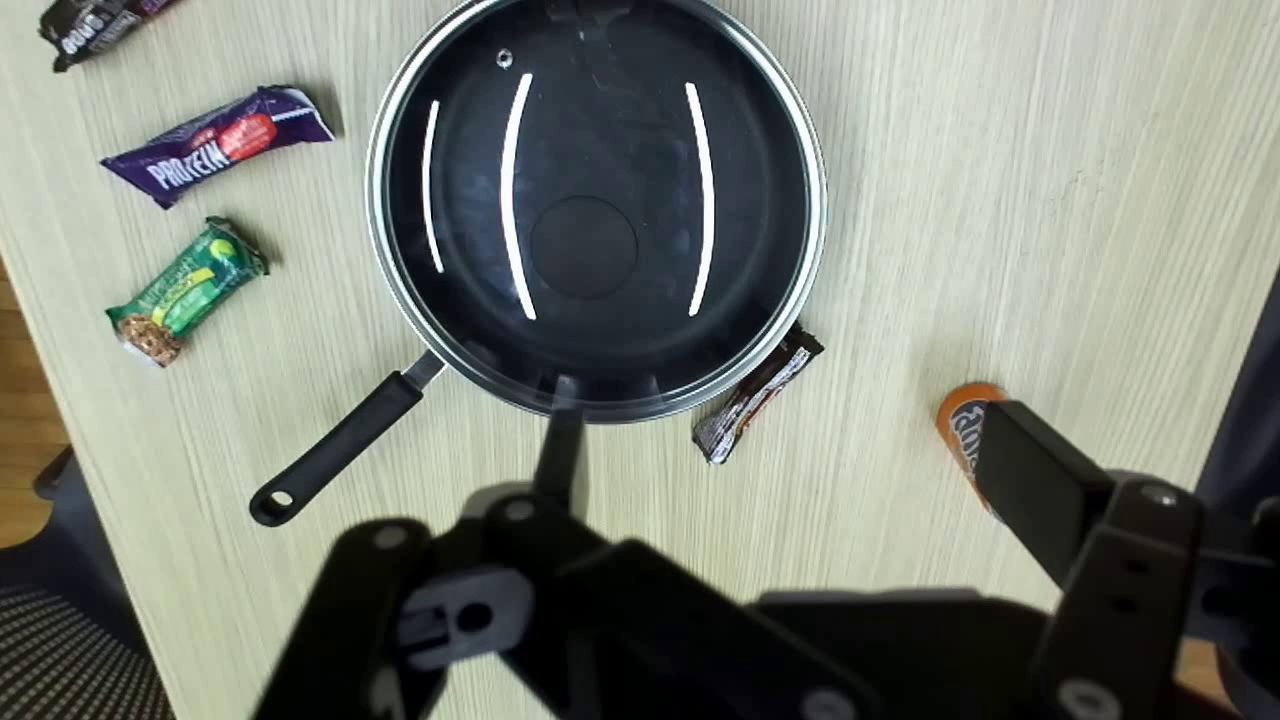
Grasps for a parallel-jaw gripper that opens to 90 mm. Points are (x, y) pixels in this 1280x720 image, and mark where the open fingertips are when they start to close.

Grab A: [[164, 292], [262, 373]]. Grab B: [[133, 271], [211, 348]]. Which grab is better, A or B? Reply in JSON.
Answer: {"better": "B", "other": "finger_hits_object"}

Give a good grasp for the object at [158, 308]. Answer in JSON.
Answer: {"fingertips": [[157, 260], [225, 322]]}

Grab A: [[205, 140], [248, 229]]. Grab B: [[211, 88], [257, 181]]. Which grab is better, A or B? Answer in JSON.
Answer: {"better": "B", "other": "finger_hits_object"}

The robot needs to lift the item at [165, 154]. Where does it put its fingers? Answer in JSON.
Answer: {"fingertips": [[199, 97], [248, 180]]}

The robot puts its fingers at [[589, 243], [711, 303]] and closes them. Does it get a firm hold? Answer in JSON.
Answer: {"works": false, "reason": "finger_hits_object"}

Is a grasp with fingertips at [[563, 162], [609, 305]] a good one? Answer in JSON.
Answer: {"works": true}

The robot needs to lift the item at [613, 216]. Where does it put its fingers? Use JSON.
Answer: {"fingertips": [[524, 205], [652, 263]]}

